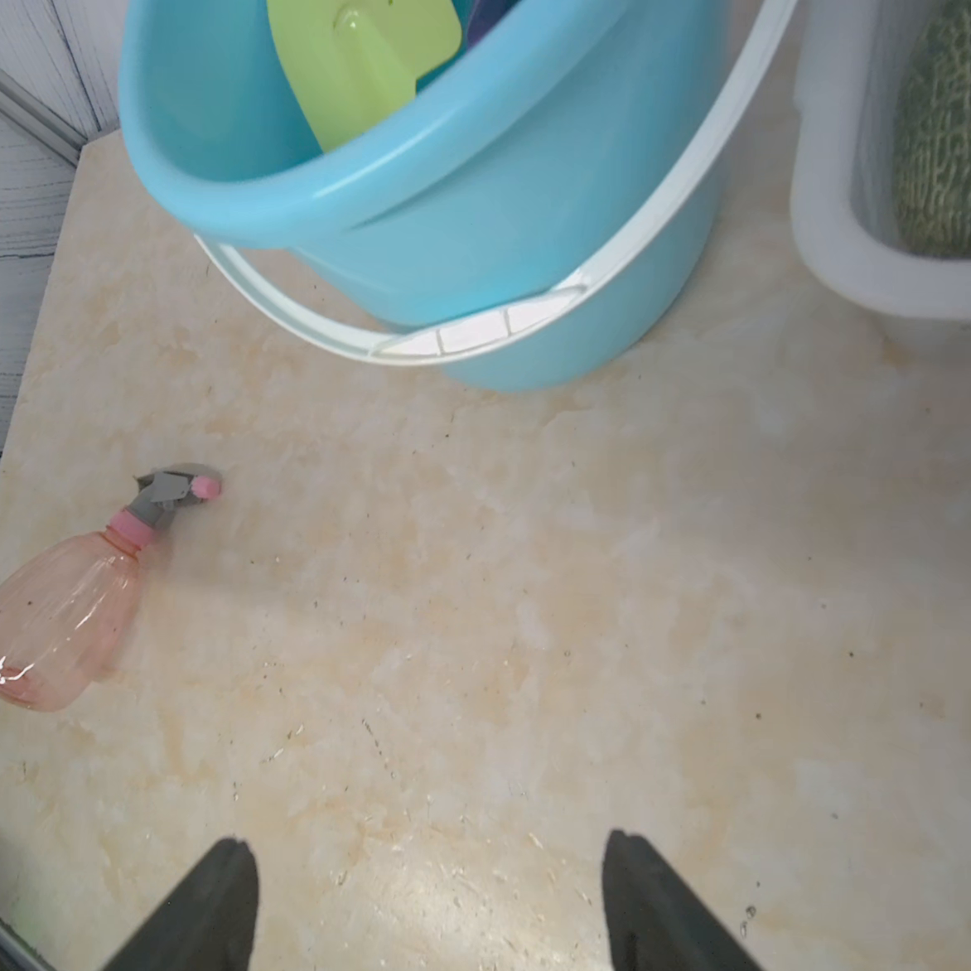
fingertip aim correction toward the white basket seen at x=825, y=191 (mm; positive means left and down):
(-104, -97)
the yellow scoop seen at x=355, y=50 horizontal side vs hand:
left
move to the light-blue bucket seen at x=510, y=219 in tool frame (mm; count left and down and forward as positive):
(-21, -91, 111)
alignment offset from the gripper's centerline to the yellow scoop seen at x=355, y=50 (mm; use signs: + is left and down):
(30, -144)
